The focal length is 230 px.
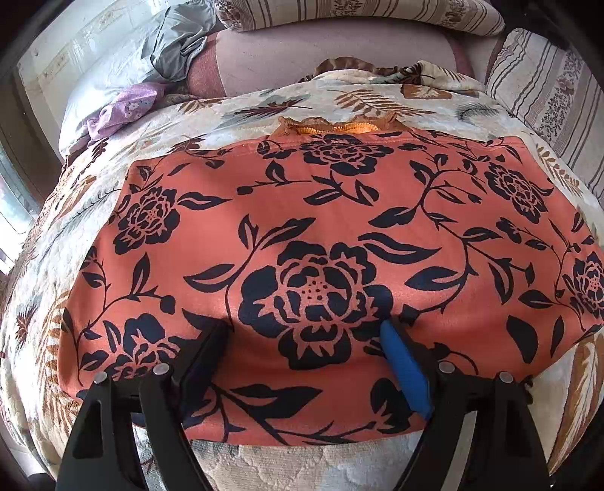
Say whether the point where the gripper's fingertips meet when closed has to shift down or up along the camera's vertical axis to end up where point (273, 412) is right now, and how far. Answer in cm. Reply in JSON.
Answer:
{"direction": "down", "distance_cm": 3.1}

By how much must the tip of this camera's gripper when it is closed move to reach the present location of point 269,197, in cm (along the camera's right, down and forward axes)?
(-2.0, -7.4, 1.4)

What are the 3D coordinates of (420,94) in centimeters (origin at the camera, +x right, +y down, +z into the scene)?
(24.3, -33.4, 33.6)

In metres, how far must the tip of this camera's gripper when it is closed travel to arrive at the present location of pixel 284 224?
0.06

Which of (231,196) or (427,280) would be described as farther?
(231,196)

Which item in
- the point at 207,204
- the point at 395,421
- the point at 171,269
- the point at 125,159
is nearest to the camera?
the point at 395,421

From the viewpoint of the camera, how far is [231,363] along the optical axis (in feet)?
0.32

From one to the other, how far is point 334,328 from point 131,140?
552 mm

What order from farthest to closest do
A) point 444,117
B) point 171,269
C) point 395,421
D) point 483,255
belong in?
1. point 444,117
2. point 171,269
3. point 483,255
4. point 395,421

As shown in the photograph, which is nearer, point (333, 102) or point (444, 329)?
point (444, 329)

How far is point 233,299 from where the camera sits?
113mm

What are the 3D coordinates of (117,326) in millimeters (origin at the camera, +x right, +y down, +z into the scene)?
(-118, 43, 109)

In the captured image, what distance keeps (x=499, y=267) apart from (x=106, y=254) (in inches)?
10.87

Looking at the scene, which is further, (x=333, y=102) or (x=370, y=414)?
(x=333, y=102)

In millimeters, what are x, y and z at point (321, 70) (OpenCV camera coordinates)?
(44, -423, 391)

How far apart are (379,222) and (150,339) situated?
5.85 inches

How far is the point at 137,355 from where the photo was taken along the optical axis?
0.337 feet

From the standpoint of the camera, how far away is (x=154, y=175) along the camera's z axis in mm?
189

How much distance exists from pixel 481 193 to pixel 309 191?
13.7 centimetres

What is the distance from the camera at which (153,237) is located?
14.3 centimetres

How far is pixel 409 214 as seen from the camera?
0.13 metres

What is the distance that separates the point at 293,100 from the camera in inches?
13.06

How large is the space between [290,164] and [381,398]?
0.16m

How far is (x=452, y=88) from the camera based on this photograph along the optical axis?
0.36 m

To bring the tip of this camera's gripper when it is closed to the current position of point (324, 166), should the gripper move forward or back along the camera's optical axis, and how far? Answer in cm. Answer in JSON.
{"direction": "forward", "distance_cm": 3.2}

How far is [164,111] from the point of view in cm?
38.7
